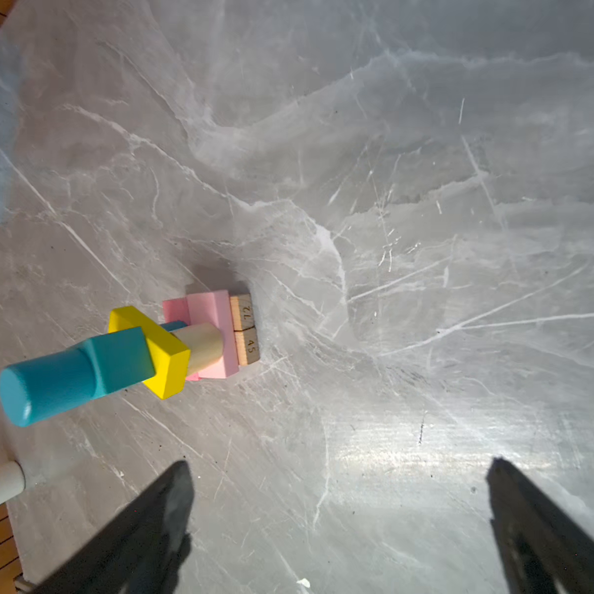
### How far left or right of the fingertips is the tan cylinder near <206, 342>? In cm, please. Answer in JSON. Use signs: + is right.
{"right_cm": -8.9}

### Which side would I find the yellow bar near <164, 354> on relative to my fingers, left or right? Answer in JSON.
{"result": "left"}

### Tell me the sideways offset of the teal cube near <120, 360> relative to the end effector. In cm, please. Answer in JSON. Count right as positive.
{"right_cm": -12.3}

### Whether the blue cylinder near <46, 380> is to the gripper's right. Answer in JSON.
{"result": false}

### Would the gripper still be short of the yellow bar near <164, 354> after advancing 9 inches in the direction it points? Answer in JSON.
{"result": false}

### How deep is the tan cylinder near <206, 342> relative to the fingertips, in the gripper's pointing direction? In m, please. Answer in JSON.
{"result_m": 0.127}

